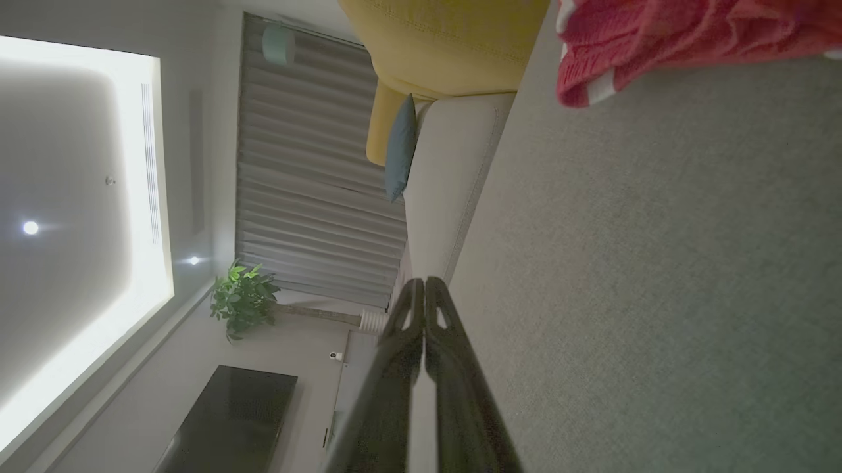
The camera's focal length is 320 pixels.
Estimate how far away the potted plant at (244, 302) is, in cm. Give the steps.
Actual span: about 73.8 cm
Edges: (240, 340), (248, 271)
Span in the image = sqrt((248 - 240)^2 + (340 - 271)^2) = 69 px
Depth = focal length * actual span / span in the image = 320 * 73.8 / 69 = 342.3 cm
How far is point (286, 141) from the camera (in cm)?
357.0
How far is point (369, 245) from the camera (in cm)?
418.9
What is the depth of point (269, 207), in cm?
387.0
